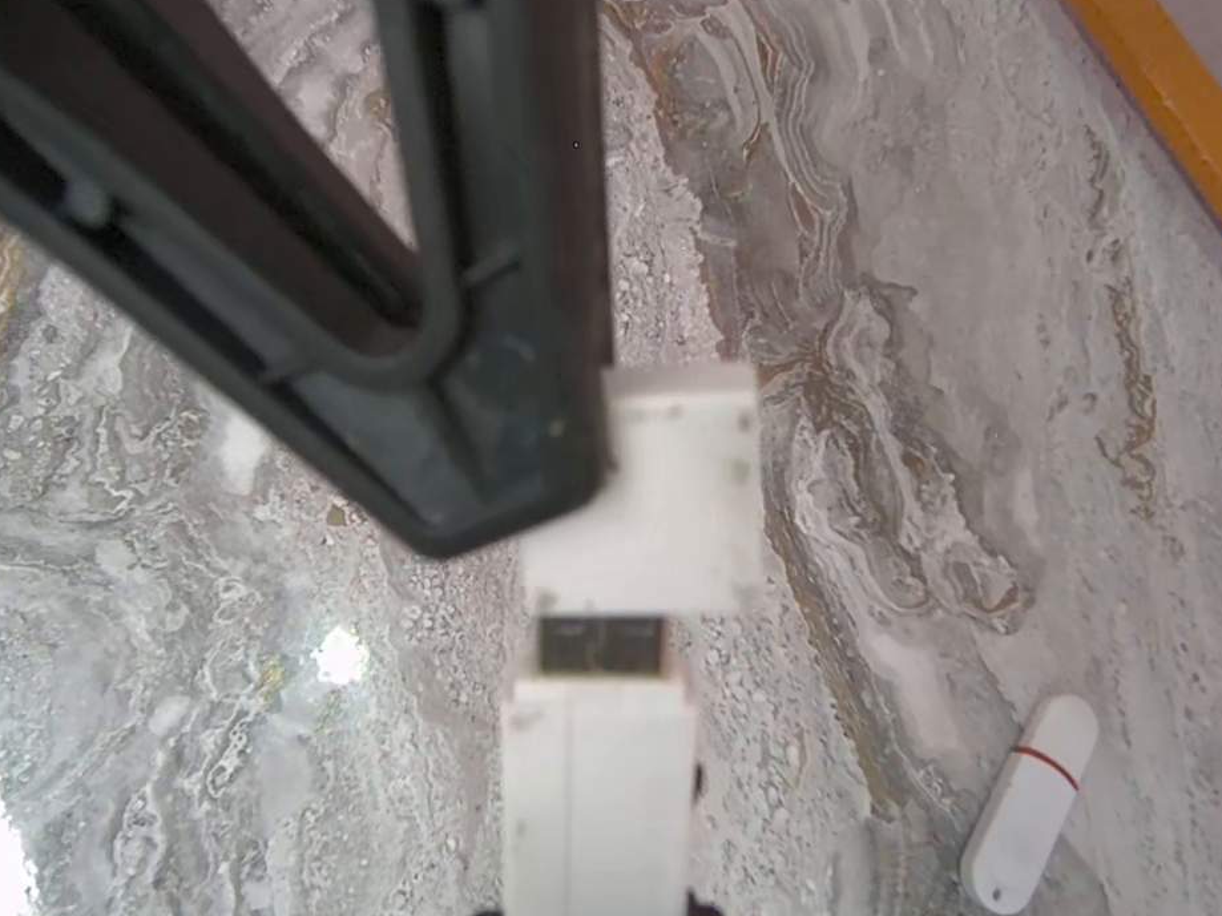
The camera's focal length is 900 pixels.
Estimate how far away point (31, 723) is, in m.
0.217
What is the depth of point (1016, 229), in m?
0.287
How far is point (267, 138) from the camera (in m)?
0.067
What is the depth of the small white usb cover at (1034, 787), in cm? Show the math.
Actual size ≈ 5.9 cm
Opposite edges: (983, 906), (1075, 696)
Size in the image = sqrt((1075 - 983)^2 + (906 - 696)^2) = 229 px
Distance = focal length * actual size / size in the image = 900 * 5.9 / 229 = 23.2 cm
